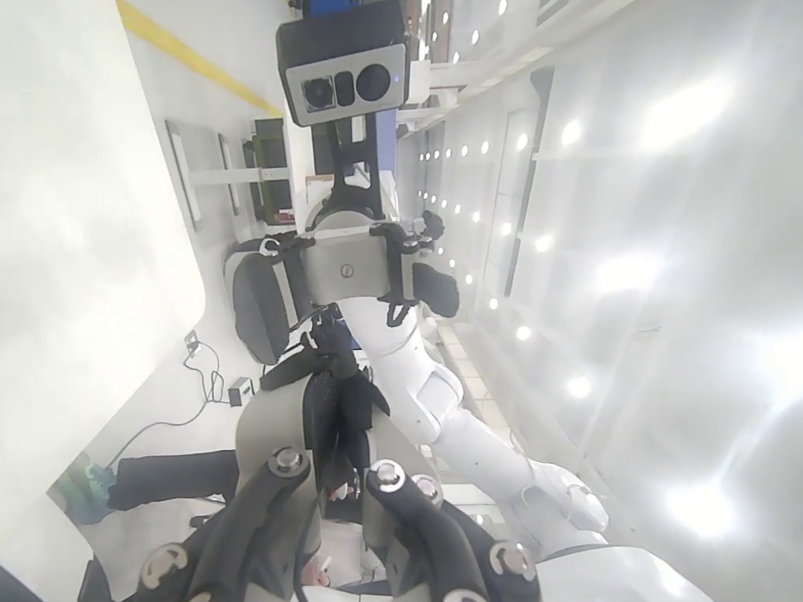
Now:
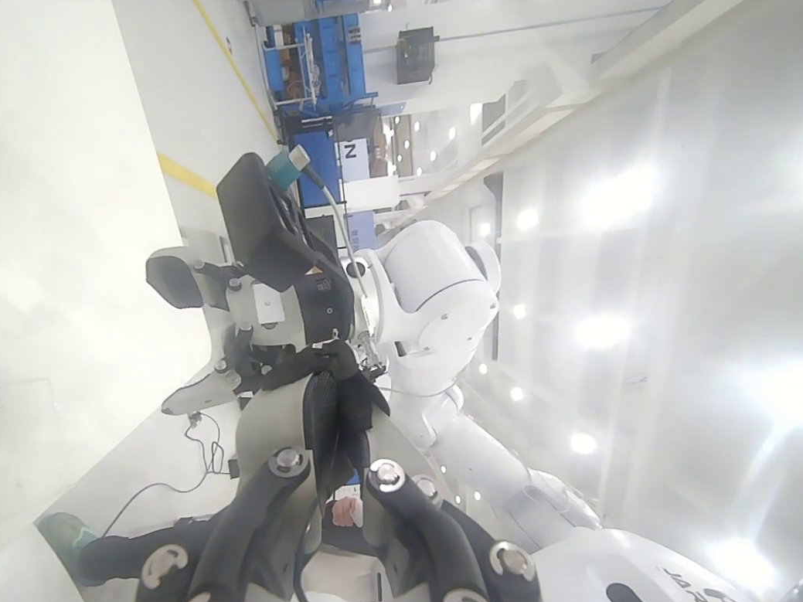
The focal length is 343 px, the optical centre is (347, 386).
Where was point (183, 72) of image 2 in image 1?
out of view
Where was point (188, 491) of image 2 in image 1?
[187, 422]
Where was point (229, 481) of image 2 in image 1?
[229, 409]
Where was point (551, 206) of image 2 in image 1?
[602, 117]
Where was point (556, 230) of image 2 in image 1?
[601, 148]
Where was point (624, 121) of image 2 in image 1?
[717, 5]
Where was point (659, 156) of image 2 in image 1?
[747, 60]
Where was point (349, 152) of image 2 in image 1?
hidden
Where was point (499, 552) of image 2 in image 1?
on the gripper
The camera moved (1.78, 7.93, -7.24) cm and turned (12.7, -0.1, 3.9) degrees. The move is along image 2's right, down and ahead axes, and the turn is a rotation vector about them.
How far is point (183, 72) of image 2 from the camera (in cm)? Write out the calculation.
Same point in image 1: out of view, so can't triangulate
Estimated depth ≈ 230.1 cm
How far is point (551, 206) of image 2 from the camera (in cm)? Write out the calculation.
Same point in image 1: (602, 117)
Lens distortion: small
Without the rotation = (602, 117) rotated by (-12.7, 0.1, -3.9) degrees = (555, 209)
Shift in x = 555 - 551 = 4 px, too small to triangulate
Estimated depth ≈ 470.1 cm
